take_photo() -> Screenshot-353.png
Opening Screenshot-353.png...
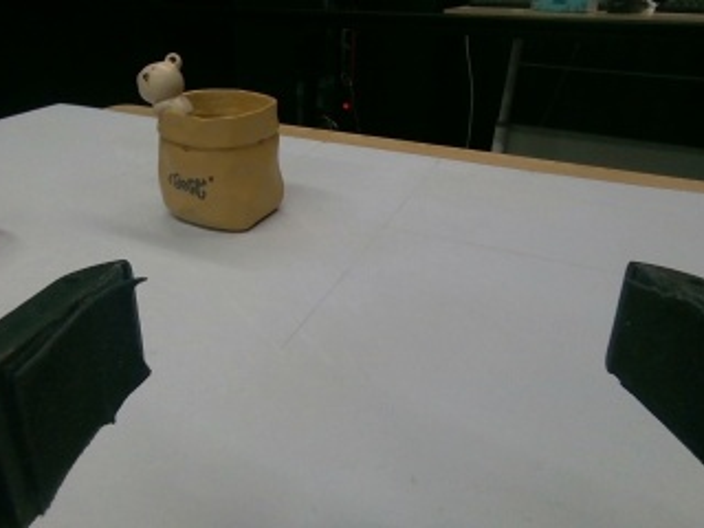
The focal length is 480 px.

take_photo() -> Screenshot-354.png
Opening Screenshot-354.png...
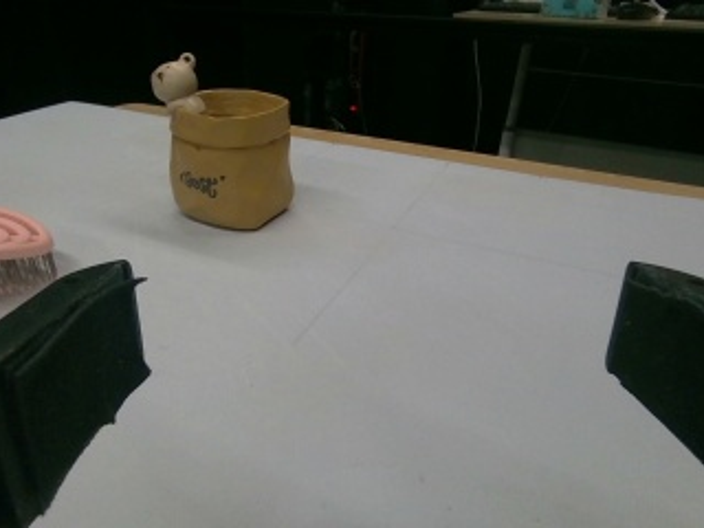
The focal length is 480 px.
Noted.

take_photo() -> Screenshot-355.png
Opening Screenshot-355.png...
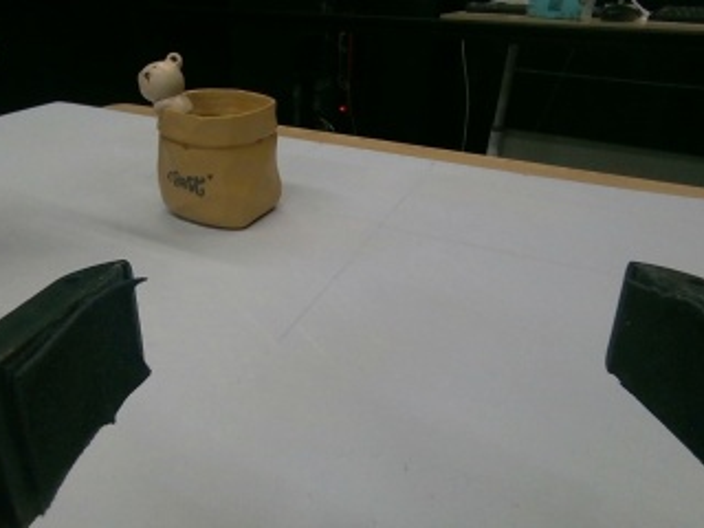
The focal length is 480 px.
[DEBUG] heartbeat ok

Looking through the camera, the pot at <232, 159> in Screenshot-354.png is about 29.3cm away.
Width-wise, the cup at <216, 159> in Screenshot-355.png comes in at 7.6cm.
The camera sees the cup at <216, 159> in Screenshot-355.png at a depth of 29.6cm.
